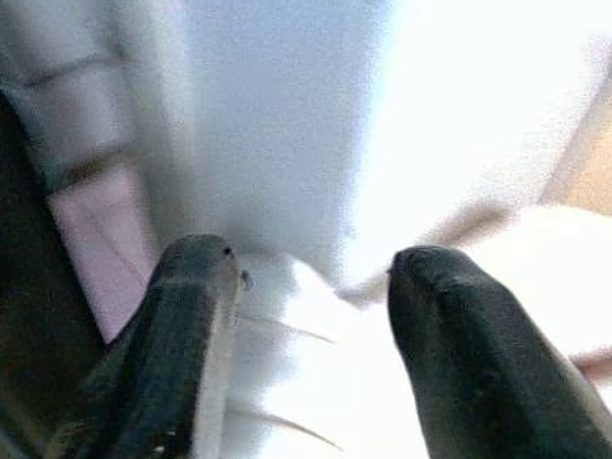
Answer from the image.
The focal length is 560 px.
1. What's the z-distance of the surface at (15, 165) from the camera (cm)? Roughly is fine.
~33 centimetres
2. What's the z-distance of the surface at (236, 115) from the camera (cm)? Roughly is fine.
~29 centimetres
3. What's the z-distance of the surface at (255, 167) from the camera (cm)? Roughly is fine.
~31 centimetres
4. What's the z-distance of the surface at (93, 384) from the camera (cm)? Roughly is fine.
~6 centimetres
